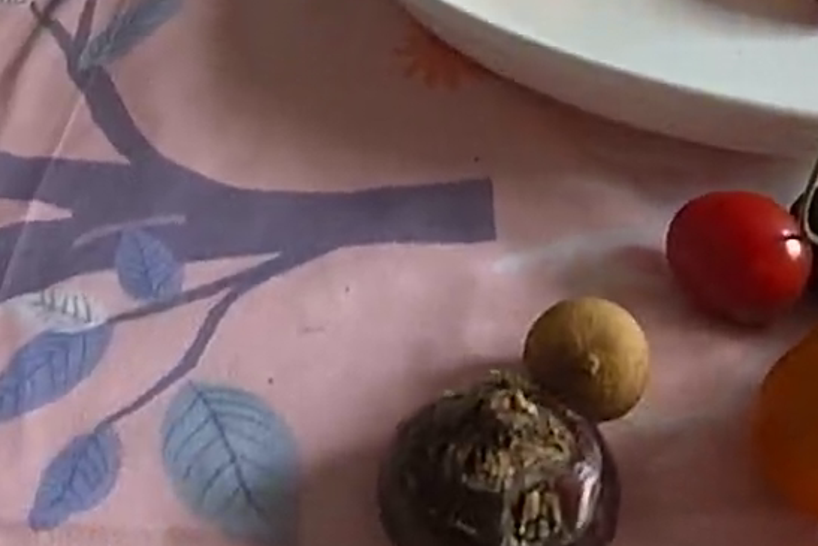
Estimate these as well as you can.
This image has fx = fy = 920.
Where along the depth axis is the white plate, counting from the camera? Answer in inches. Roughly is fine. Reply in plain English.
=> Seen from the camera, the white plate lies at a depth of 11 inches.
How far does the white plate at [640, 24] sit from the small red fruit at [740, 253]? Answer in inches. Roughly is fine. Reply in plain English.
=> The actual distance between the small red fruit at [740, 253] and the white plate at [640, 24] is close to 5 inches.
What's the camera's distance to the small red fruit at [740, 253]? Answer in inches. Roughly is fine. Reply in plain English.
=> From the look of it, the small red fruit at [740, 253] is 8 inches from the camera.
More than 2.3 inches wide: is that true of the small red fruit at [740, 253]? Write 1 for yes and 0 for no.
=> 0
